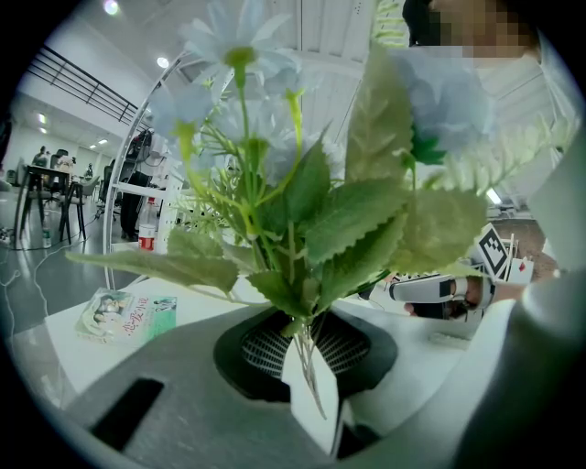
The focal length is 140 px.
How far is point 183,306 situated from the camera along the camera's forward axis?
260mm

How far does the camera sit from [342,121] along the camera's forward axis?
1.75 m

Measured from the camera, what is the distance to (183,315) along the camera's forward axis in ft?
0.77

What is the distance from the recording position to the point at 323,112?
1698 millimetres

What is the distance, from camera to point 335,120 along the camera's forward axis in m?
1.77
